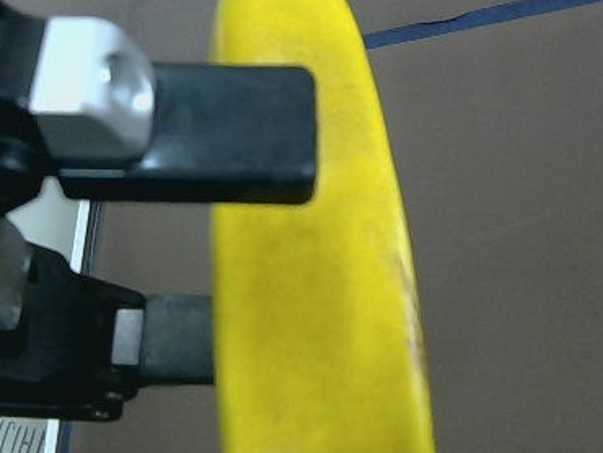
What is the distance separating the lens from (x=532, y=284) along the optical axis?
0.369 meters

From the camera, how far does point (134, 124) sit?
0.382 ft

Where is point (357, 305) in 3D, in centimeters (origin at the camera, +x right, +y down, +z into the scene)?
(0.9, 1.3, 12.5)

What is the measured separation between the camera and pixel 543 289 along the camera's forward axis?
1.198 feet

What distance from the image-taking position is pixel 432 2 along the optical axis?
430 millimetres

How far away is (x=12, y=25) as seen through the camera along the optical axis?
11.5 centimetres

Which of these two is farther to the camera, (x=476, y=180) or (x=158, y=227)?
(x=158, y=227)

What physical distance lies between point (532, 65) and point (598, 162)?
63mm

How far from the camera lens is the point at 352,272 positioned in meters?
0.127

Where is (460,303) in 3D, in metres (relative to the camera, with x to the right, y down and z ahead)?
(0.081, 0.039, 0.391)

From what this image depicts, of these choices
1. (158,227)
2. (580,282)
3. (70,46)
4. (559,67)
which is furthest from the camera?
(158,227)

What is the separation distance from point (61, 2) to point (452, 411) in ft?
1.725

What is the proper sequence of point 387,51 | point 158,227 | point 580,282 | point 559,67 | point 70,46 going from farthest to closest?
point 158,227, point 387,51, point 559,67, point 580,282, point 70,46

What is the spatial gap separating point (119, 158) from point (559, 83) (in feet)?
1.007

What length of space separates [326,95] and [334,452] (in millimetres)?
62

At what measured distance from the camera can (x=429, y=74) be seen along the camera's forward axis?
1.390ft

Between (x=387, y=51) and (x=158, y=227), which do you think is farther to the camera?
(x=158, y=227)

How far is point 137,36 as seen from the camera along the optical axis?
0.605m

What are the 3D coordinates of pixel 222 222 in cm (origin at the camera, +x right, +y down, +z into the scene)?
(-1.4, -0.1, 13.5)

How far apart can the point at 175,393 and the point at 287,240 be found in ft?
1.317

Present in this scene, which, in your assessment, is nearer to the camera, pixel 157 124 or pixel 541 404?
pixel 157 124

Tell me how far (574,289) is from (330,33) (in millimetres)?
254

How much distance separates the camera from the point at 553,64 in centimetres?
38.0
